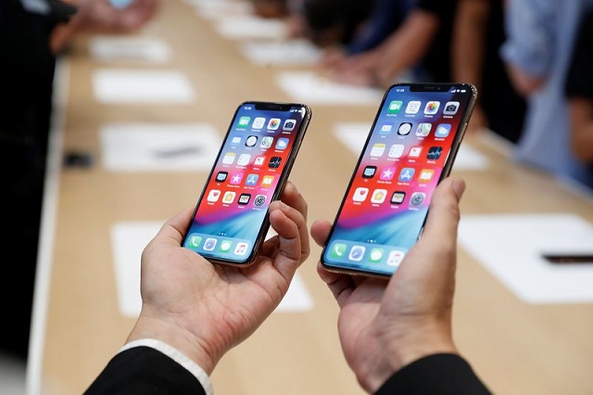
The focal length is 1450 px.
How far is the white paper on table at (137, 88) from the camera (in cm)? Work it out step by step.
Endpoints: (91, 86), (194, 88)
Real size ≈ 16.5 cm
Apparent size = √((194 - 91)² + (88 - 86)²) = 103 px
Depth = focal length · real size / apparent size = 1450 · 16.5 / 103 = 232.3 cm
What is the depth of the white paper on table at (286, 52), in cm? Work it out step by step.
Endpoints: (242, 54), (321, 51)
Real size ≈ 17.1 cm
Apparent size = √((321 - 242)² + (54 - 51)²) = 79 px
Depth = focal length · real size / apparent size = 1450 · 17.1 / 79 = 313.9 cm
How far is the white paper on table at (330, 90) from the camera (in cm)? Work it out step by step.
Endpoints: (276, 80), (378, 104)
Real size ≈ 17.4 cm
Apparent size = √((378 - 276)² + (104 - 80)²) = 105 px
Depth = focal length · real size / apparent size = 1450 · 17.4 / 105 = 240.3 cm
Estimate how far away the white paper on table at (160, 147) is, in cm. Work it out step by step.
Endpoints: (100, 147), (219, 147)
Real size ≈ 14.9 cm
Apparent size = 219 - 100 = 119 px
Depth = focal length · real size / apparent size = 1450 · 14.9 / 119 = 181.6 cm
